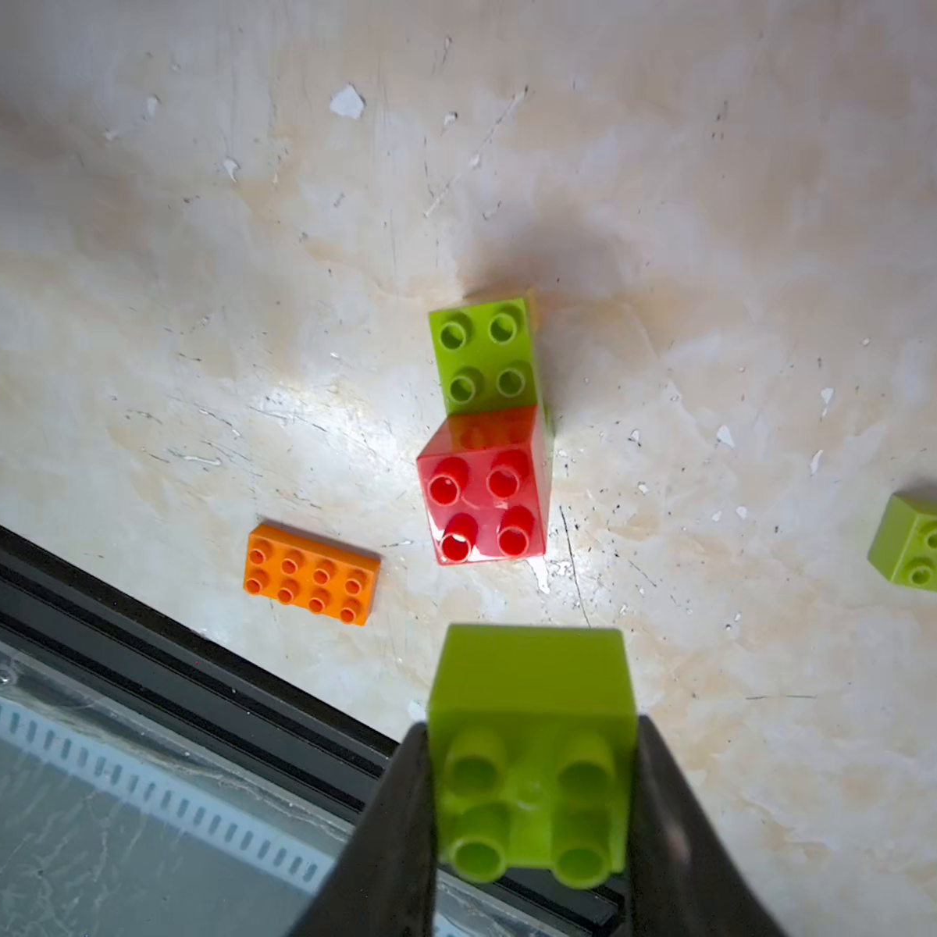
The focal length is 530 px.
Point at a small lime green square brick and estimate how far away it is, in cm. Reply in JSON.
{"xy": [529, 704], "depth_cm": 8.1}
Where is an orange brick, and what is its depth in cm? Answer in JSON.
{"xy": [305, 574], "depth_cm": 25.9}
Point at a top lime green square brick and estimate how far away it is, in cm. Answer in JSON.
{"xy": [482, 336], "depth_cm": 17.0}
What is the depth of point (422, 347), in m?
0.230
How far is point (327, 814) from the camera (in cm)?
31.5
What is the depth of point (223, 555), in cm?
27.1
